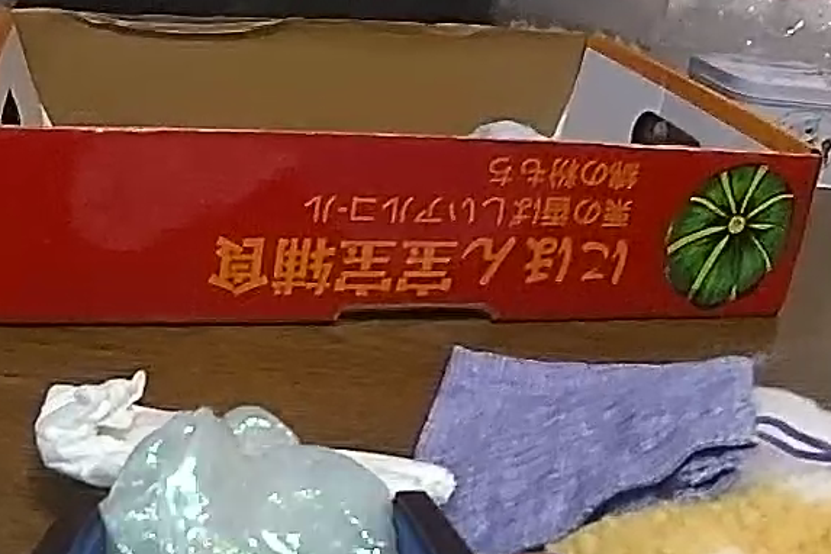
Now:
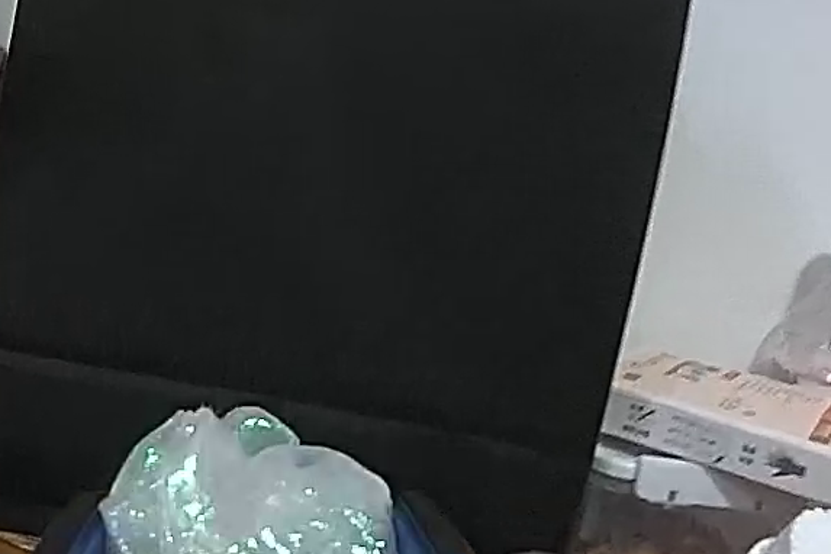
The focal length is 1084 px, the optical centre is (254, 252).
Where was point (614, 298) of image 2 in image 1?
out of view
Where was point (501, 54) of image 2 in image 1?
out of view
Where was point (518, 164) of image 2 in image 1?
out of view
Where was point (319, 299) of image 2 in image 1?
out of view
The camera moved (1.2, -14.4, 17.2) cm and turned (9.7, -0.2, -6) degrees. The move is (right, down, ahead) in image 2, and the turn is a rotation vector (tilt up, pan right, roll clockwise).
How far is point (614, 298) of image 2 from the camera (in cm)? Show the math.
Match in image 1: out of view, so can't triangulate
Depth by eye ~ 39.5 cm
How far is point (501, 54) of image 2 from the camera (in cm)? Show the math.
Match in image 1: out of view, so can't triangulate
Depth by eye ~ 38.6 cm
